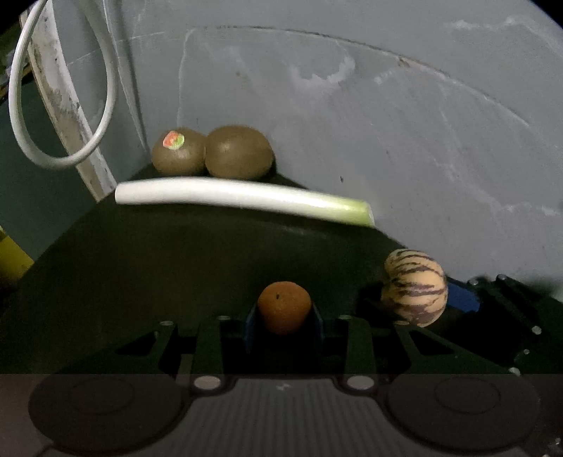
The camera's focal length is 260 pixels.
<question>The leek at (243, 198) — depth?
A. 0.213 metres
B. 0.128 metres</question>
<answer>A. 0.213 metres</answer>
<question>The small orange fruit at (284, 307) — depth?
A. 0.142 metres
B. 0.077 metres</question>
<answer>A. 0.142 metres</answer>
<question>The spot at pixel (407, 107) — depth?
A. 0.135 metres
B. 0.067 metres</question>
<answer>A. 0.135 metres</answer>
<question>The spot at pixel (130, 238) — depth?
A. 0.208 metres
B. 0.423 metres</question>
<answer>A. 0.208 metres</answer>
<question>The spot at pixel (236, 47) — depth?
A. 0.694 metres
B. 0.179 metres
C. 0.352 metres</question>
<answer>B. 0.179 metres</answer>
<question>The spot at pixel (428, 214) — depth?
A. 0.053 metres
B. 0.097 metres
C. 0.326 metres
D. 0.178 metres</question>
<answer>D. 0.178 metres</answer>
